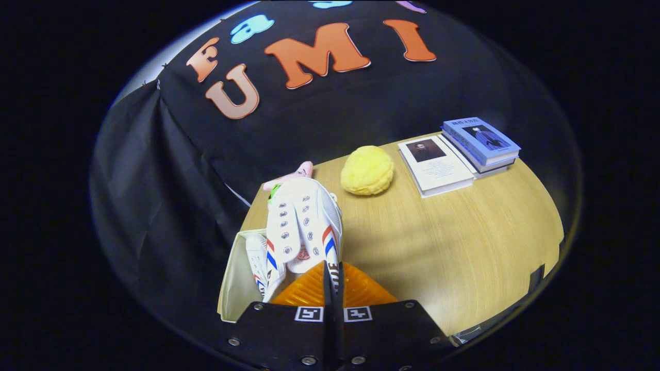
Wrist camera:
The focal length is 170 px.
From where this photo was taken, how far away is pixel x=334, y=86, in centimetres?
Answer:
55.4 centimetres
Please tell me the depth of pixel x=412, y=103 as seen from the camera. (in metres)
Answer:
0.562 metres
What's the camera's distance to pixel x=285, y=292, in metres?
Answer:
0.087 metres
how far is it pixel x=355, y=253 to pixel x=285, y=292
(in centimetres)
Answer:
31.4 centimetres
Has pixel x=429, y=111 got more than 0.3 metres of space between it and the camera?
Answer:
Yes
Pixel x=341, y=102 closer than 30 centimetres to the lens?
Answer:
No
